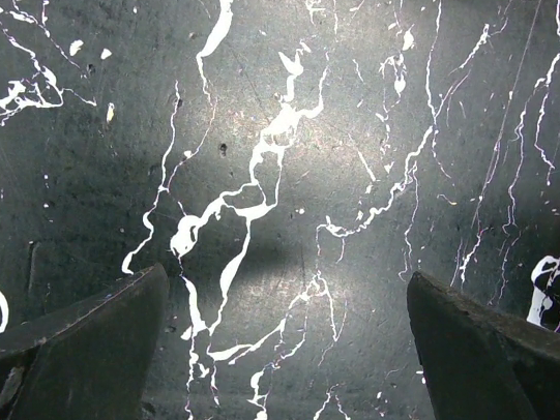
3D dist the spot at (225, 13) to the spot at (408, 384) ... 22.0 centimeters.
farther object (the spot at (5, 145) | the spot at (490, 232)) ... The spot at (490, 232).
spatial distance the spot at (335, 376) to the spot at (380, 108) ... 14.6 centimeters.
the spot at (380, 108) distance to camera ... 20.7 centimeters.
